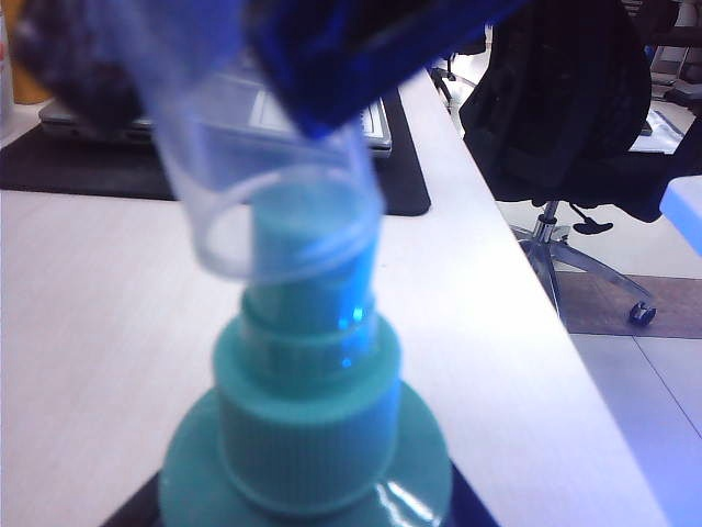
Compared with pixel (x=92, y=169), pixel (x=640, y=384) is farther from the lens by 71 cm.
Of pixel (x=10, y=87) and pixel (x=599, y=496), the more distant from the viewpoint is pixel (x=10, y=87).
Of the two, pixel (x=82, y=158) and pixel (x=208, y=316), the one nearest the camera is pixel (x=208, y=316).
